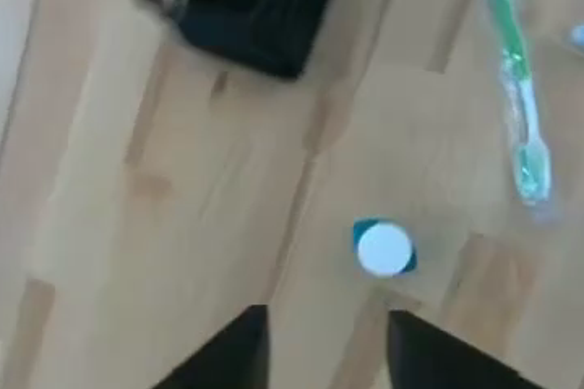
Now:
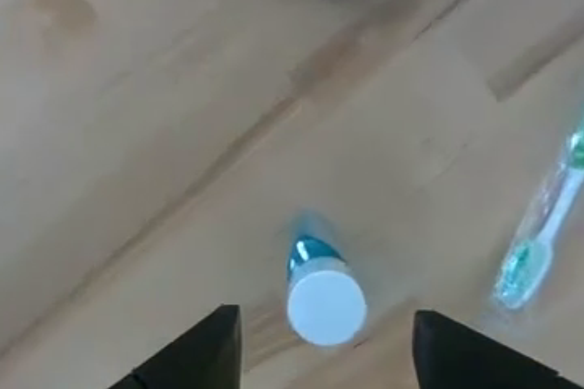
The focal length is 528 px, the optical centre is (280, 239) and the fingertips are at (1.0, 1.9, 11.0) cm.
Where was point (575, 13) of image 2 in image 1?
out of view
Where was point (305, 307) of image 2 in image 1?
[370, 256]
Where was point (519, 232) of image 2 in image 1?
[512, 145]
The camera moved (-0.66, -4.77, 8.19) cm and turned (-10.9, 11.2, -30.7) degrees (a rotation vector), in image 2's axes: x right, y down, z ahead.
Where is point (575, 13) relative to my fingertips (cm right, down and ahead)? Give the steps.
In image 1: out of view, so can't triangulate
Estimated depth ≈ 22.5 cm
Right of the camera = (x - centre x) × depth / focal length = (575 - 280) × 22.5 / 528 = 12.6 cm
Down from the camera = (y - centre y) × depth / focal length = (13 - 239) × 22.5 / 528 = -9.6 cm
From the fingertips = (right, down, depth) - fingertips = (12.6, -9.6, 22.5) - (1.0, 1.9, 11.0) = (11.6, -11.5, 11.5) cm
Between the fingers? no
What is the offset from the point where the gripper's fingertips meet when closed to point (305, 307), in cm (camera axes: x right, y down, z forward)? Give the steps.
In image 1: (370, 256)
Lens distortion: small
Corrected for the turn = (370, 256) rotated by (10.9, -11.2, 30.7) degrees = (276, 176)
Shift in y = 176 - 307 = -131 px
Pixels from centre = 176 - 239 = -63 px
Depth = (focal length × move down - pixels from centre × move ahead) / shift = (528 × (-4.77) - (-63) × 8.19) / (-131) = (-2518.56 - (-515.97)) / (-131) = -2002.59 / (-131) = 15.3 cm
Right of the camera = (x - centre x) × depth / focal length = (305 - 280) × 15.3 / 528 = 0.7 cm
Down from the camera = (y - centre y) × depth / focal length = (307 - 239) × 15.3 / 528 = 2.0 cm
From the fingertips = (right, down, depth) - fingertips = (0.7, 2.0, 15.3) - (1.0, 1.9, 11.0) = (-0.3, 0.1, 4.3) cm
Between the fingers? no
